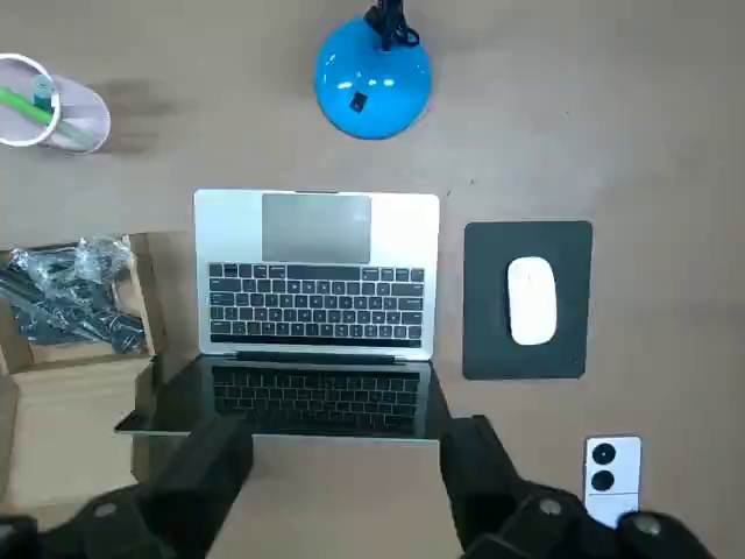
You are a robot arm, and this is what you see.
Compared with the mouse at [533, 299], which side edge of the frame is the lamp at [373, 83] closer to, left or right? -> left
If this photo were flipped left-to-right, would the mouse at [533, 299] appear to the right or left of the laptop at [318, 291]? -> left
